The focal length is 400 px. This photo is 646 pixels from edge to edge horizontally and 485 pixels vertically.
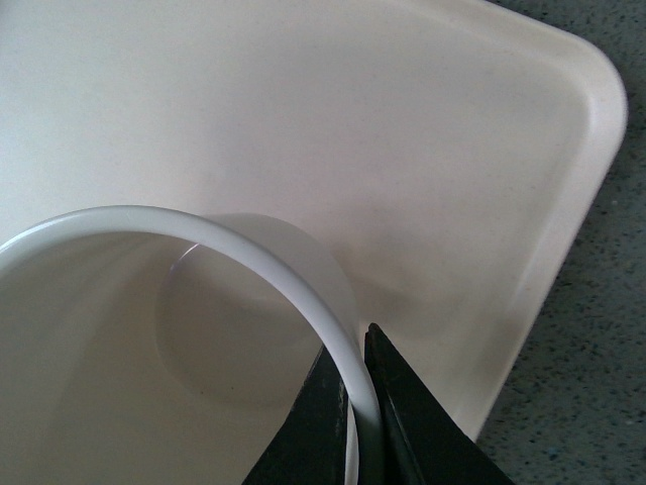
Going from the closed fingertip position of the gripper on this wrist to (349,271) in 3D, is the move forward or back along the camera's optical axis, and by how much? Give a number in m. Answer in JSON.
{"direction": "forward", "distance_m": 0.081}

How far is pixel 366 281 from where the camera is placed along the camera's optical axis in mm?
181

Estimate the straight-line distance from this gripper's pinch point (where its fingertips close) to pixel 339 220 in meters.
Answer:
0.088

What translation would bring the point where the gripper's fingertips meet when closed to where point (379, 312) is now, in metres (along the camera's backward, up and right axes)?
(-0.080, -0.007, 0.017)

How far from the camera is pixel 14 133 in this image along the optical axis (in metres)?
0.194

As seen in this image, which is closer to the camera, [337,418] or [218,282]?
[337,418]

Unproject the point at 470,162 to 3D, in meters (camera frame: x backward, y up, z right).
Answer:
(-0.177, 0.038, 0.065)

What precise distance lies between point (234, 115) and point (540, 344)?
0.172 m

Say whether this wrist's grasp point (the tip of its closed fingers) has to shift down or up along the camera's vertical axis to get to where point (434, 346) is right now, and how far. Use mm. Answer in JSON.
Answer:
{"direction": "down", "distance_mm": 21}

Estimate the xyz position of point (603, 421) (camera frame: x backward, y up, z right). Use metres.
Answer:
(-0.174, -0.076, 0.122)

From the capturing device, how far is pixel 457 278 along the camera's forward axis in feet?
0.583

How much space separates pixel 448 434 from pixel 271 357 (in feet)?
0.375

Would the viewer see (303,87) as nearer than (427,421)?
No

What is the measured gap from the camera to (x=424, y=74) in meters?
0.178

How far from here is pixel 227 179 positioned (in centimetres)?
18.5

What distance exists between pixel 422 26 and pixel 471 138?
5.5 cm

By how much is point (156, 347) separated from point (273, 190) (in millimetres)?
83

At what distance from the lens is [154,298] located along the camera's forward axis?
0.165 metres

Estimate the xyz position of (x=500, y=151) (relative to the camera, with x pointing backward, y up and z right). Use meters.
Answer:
(-0.176, 0.042, 0.078)

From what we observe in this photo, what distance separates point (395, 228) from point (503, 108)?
71mm

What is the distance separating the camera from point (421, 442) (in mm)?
63

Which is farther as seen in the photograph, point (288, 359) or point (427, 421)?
point (288, 359)

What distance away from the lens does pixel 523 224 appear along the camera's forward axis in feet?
0.576

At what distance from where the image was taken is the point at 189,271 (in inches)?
6.75

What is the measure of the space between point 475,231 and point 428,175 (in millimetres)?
33
